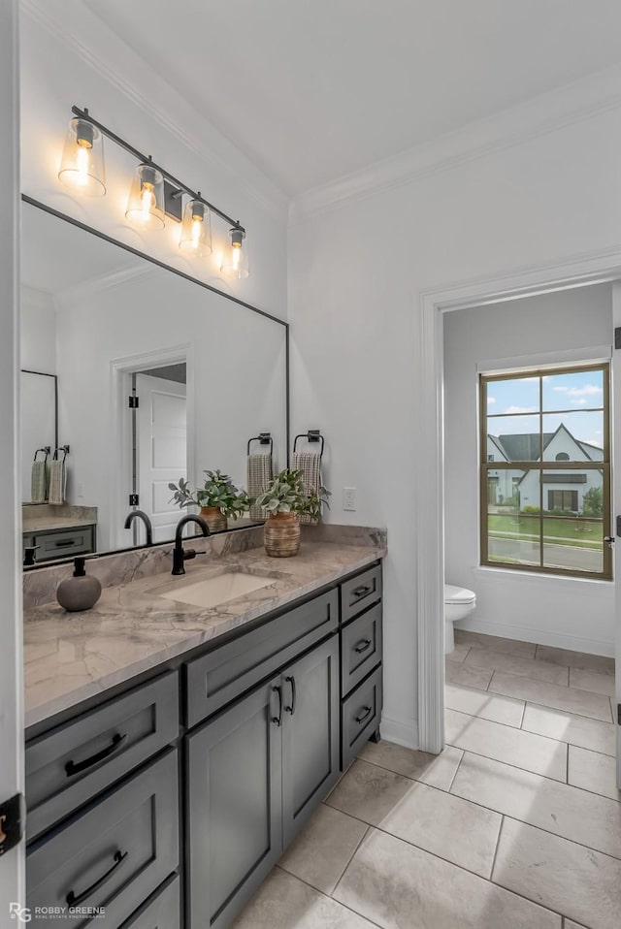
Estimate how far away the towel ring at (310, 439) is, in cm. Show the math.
Edges: (293, 443), (324, 443)
Actual span ≈ 16.3 cm
Span in the image = 324 − 293 = 31 px
Focal length ≈ 460 px
Depth = focal length × actual span / span in the image = 460 × 16.3 / 31 = 241.9 cm
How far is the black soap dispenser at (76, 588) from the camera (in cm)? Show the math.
Edges: (78, 557), (78, 612)
Actual span ≈ 15.5 cm
Span in the image = 612 − 557 = 55 px
Depth = focal length × actual span / span in the image = 460 × 15.5 / 55 = 129.6 cm
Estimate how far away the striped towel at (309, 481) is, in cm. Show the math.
Edges: (305, 450), (309, 524)
Actual span ≈ 38.2 cm
Span in the image = √((309 − 305)² + (524 − 450)²) = 74 px
Depth = focal length × actual span / span in the image = 460 × 38.2 / 74 = 237.5 cm
